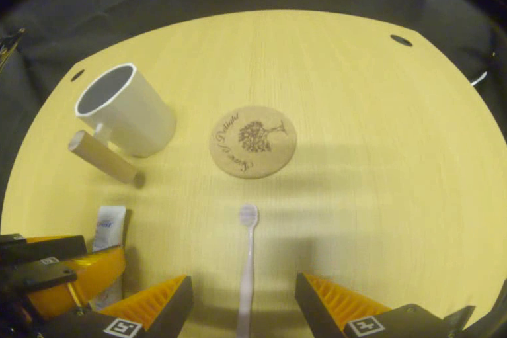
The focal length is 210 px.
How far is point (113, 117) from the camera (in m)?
0.150
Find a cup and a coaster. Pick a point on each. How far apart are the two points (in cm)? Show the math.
Cup: at (120, 106), depth ≈ 14.7 cm
Coaster: at (252, 135), depth ≈ 21.3 cm
Offset across the image ≈ 11.6 cm
Depth offset = 21.3 - 14.7 = 6.6 cm
Total distance = √(offset across the image² + depth offset²) = √(11.6² + 6.6²) = 13.3 cm
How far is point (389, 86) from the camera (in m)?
0.217
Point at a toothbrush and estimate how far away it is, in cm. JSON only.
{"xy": [249, 217], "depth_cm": 18.7}
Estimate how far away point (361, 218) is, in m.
0.172
